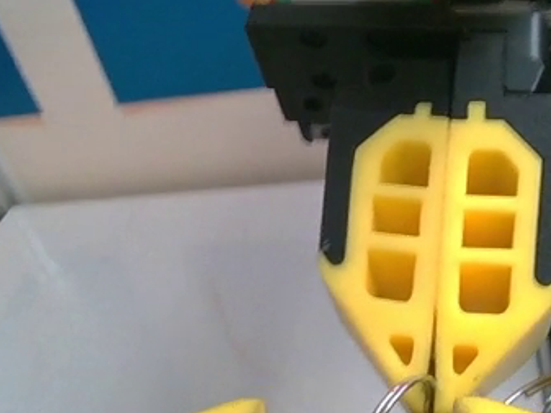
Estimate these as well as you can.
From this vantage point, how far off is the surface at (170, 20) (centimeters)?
77.6
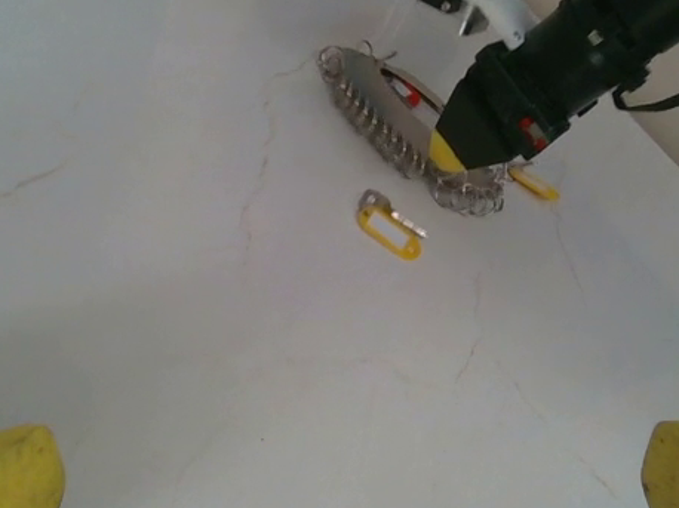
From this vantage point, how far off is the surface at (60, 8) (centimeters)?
37.8
